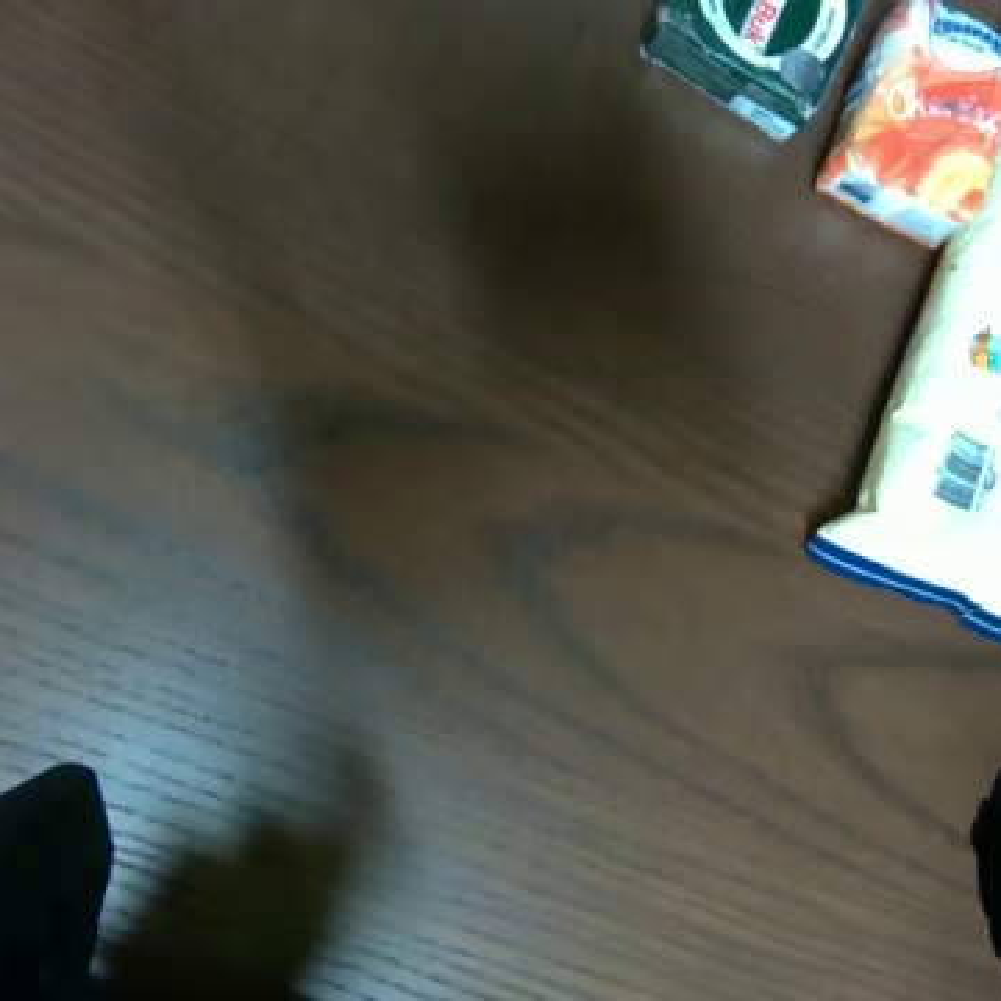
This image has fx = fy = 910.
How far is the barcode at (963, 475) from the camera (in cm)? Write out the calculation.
True span ≈ 2.2 cm
Opposite edges: (952, 505), (976, 443)
Apparent span = √((976 − 952)² + (505 − 443)²) = 66 px
Depth = focal length × true span ÷ apparent span = 910 × 2.2 ÷ 66 = 30.3 cm
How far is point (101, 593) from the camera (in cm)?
25.7
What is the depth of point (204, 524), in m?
0.27
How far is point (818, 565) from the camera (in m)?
0.32
